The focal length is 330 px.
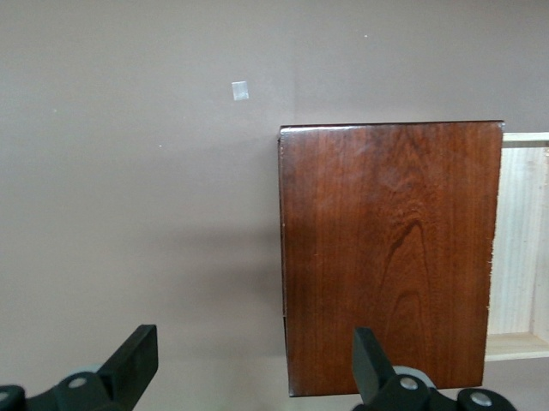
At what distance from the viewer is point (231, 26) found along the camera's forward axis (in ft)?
1.779

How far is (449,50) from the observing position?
0.560m

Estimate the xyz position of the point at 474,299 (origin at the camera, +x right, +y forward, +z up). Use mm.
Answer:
(246, 411, -112)

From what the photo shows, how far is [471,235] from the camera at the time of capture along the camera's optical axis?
39.6 centimetres

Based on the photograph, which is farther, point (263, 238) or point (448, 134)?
point (263, 238)

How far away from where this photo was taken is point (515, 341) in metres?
0.511

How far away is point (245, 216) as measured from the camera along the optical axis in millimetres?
595

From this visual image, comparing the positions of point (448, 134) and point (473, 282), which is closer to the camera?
point (448, 134)

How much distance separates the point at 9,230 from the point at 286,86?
1.803 ft

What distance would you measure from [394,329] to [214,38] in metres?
0.516

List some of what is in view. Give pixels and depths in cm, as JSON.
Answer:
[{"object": "box", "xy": [390, 258], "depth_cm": 39.8}]

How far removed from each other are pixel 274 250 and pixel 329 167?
26.8 cm

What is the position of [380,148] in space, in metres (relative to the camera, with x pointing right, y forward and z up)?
(0.117, 0.375, 0.069)

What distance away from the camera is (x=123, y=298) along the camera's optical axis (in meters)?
0.613

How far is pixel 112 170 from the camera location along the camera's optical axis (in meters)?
0.575

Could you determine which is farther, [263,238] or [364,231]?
[263,238]

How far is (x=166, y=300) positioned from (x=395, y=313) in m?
0.409

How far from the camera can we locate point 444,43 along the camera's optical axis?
1.829 ft
